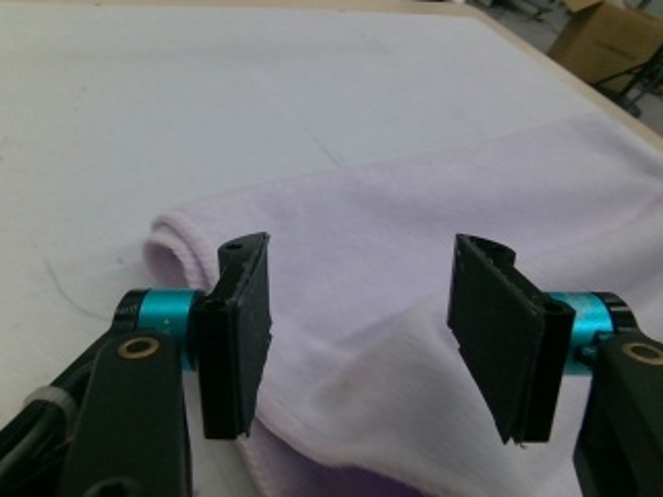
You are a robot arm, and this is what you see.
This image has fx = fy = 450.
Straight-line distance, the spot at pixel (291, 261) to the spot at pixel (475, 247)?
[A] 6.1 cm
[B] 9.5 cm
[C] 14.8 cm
B
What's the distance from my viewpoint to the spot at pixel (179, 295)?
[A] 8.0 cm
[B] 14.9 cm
A
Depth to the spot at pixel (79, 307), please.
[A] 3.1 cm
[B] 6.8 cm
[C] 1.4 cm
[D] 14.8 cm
D
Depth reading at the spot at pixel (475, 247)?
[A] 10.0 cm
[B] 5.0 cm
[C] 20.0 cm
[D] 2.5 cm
A
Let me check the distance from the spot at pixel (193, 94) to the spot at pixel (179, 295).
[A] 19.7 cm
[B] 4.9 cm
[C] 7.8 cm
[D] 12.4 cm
A
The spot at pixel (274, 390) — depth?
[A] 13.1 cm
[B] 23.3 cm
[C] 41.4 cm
A
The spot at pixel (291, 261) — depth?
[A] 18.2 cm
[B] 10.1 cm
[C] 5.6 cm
A
